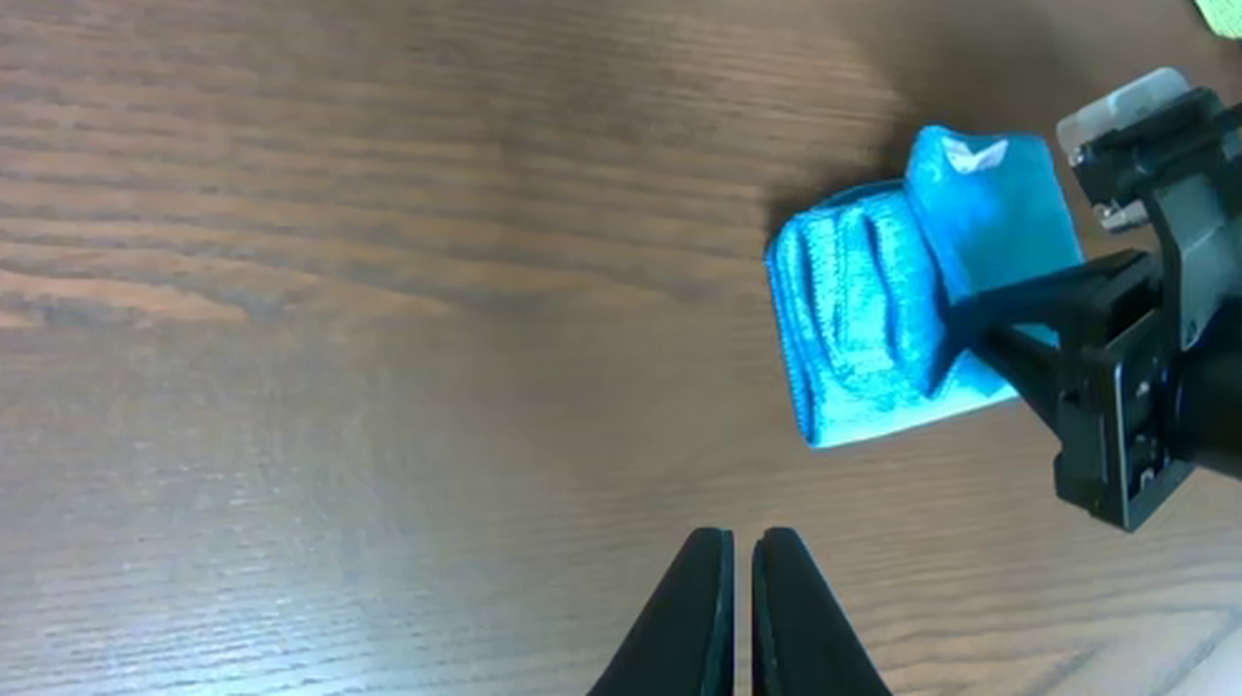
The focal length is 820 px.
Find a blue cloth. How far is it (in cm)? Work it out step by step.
Pixel: (923, 239)
Edge pixels: (894, 181), (960, 410)
Size in the image = √((960 - 894)² + (410 - 181)²) = 238 px
Real size ≈ 10.8 cm
Depth = focal length · real size / size in the image = 820 · 10.8 / 238 = 37.2 cm
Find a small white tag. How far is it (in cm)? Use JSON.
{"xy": [969, 162], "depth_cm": 38.1}
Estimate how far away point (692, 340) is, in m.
0.353
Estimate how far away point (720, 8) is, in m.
0.391
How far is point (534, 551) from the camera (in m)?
0.313
